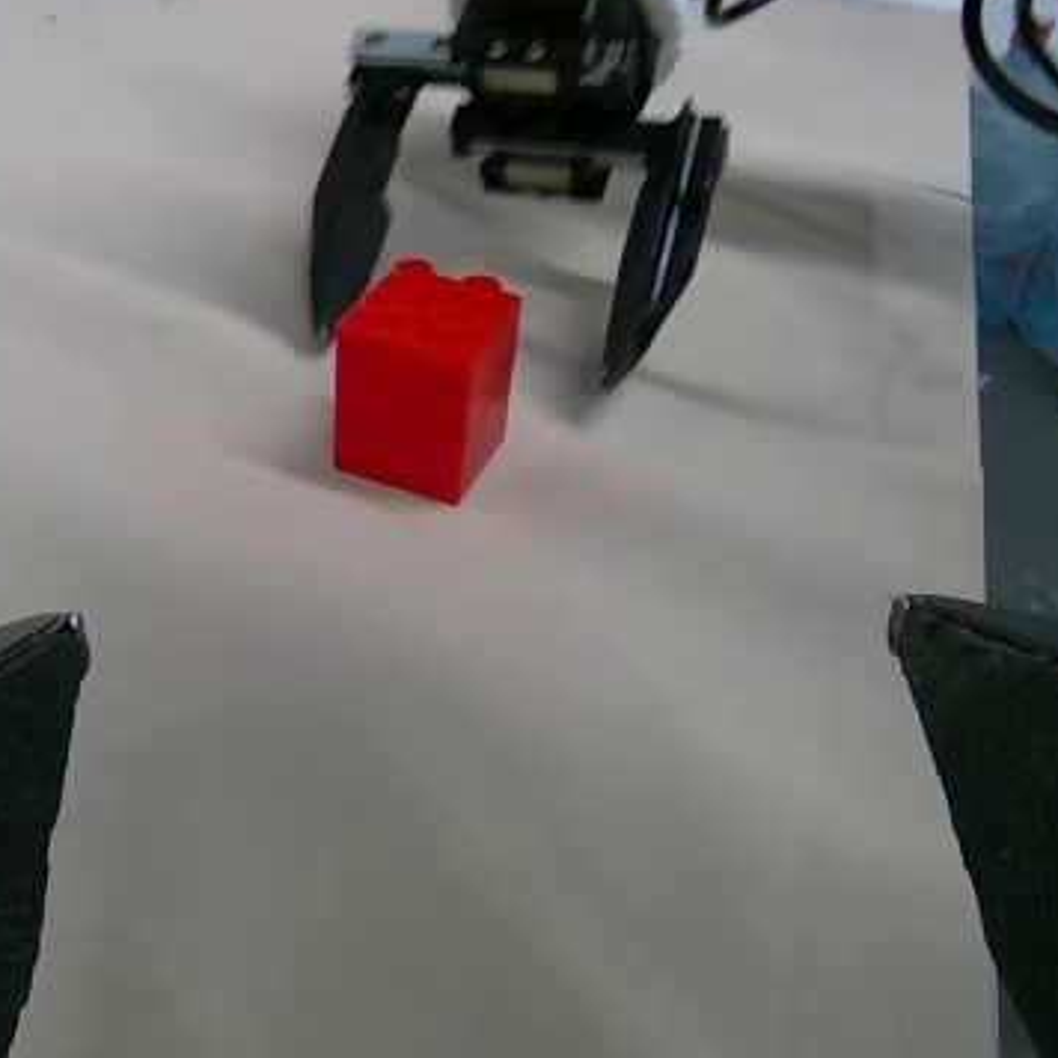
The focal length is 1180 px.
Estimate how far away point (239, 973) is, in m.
0.165
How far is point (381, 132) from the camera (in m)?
0.320
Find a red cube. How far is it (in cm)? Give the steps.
Position in the image: (426, 349)
Edge pixels: (404, 487), (436, 273)
Apparent size = sqrt((436 - 404)^2 + (487 - 273)^2) = 216 px
Actual size: about 4.5 cm
Distance = focal length * actual size / apparent size = 1180 * 4.5 / 216 = 24.6 cm
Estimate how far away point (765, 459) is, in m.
0.276
